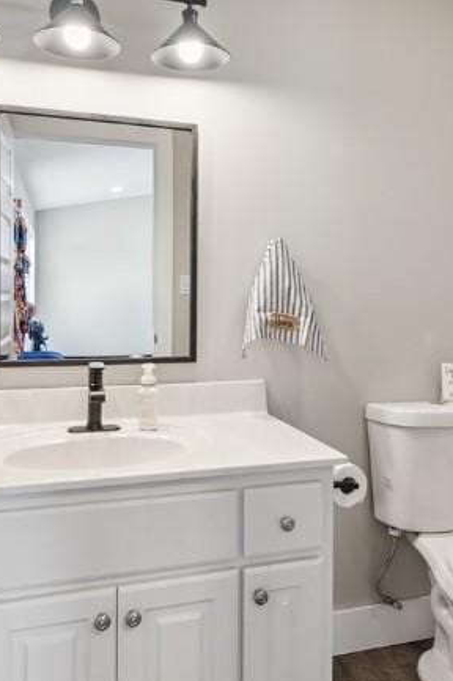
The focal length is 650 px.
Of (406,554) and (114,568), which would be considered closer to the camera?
(114,568)

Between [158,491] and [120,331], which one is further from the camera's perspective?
[120,331]

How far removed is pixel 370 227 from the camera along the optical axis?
2.20 metres

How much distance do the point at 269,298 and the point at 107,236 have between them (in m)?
0.52

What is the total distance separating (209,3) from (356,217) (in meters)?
0.83

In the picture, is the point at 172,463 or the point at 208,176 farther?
the point at 208,176

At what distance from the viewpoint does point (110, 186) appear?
1925 millimetres

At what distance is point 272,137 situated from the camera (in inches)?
81.1

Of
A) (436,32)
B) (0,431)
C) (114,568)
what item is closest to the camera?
(114,568)

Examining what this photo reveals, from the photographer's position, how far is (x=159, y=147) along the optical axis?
6.41 ft

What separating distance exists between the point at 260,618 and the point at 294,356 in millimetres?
855

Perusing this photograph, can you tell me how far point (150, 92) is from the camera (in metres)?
1.94

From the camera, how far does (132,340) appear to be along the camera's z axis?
1969mm

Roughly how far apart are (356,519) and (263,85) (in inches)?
58.5

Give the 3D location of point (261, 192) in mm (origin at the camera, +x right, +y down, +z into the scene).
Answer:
(115, -481, 2066)

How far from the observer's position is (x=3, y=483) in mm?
1335

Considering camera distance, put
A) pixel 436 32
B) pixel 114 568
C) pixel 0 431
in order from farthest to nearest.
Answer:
pixel 436 32
pixel 0 431
pixel 114 568

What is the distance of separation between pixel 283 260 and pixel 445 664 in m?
1.35

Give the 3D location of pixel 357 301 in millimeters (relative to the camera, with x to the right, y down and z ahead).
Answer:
(452, -138, 2200)

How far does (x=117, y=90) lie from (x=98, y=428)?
994 millimetres

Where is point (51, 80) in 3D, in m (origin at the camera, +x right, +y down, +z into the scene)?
(-0.51, -0.75, 1.85)

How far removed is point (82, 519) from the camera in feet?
4.58

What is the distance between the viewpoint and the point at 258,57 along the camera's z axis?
203 centimetres
